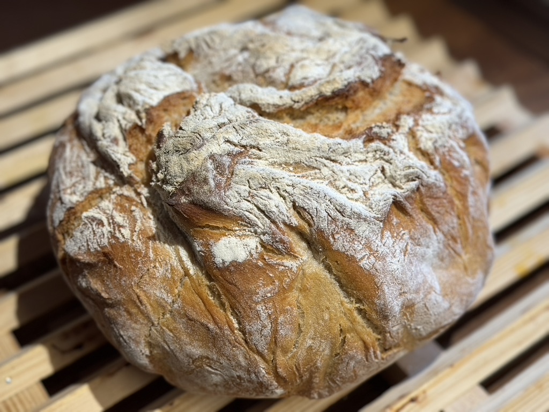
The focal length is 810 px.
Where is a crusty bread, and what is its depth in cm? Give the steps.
Location: (272, 207)
Edges: (48, 214), (486, 201)
Size in the image = sqrt((486 - 48)**2 + (214 - 201)**2) = 438 px
True size ~ 25.0 cm
Depth = focal length * true size / size in the image = 810 * 25.0 / 438 = 46.2 cm
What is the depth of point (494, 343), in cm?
53.1
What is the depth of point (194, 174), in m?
0.444
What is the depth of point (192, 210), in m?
0.441
